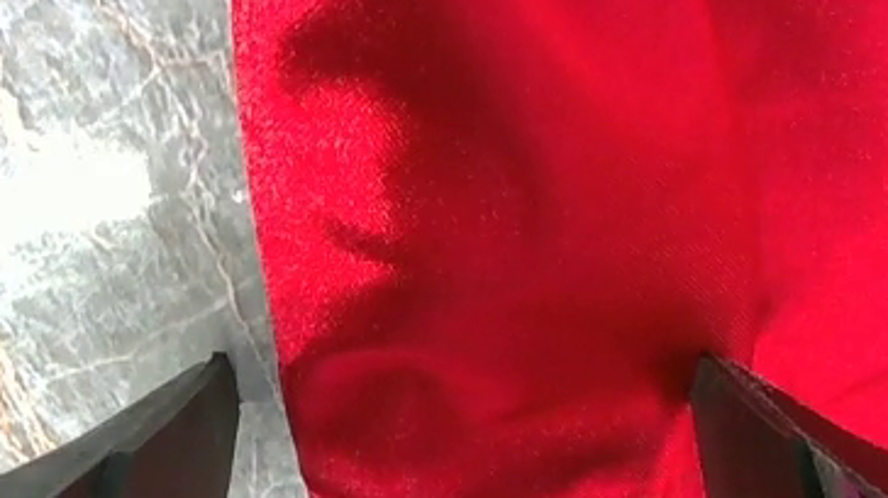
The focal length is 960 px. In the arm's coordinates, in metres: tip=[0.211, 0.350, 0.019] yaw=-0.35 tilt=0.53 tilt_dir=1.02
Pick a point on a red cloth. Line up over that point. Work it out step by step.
Red cloth: at (852, 84)
Where the gripper would land: (464, 389)
Error right in the picture ≈ 0.060 m
Error up in the picture ≈ 0.046 m
Picture right, in the arm's axes = (cos(yaw), sin(yaw)) = (cos(-0.35), sin(-0.35)) = (0.939, -0.343)
Picture up, in the arm's axes = (-sin(yaw), cos(yaw)) = (0.343, 0.939)
Move = error right × picture right + error up × picture up = 0.060 × (0.939, -0.343) + 0.046 × (0.343, 0.939) = (0.072, 0.023) m
Target = tip + move = (0.211, 0.350) + (0.072, 0.023) = (0.283, 0.373) m
Distance to move = √(0.072² + 0.023²) = 0.076 m
Lined up before the move (within 0.02 m)? 0.076 ≥ 0.02, so no
